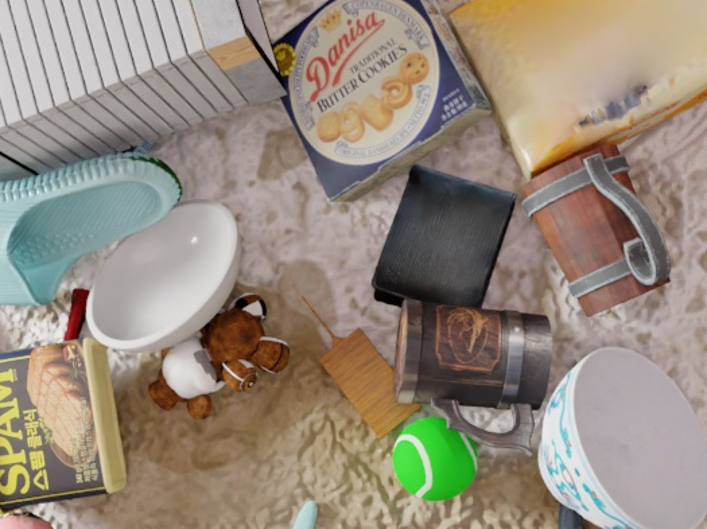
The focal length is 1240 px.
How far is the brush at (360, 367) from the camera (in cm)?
100.5
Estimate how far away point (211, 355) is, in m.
0.981
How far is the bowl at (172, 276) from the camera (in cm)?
101.1
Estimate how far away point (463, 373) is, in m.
0.900
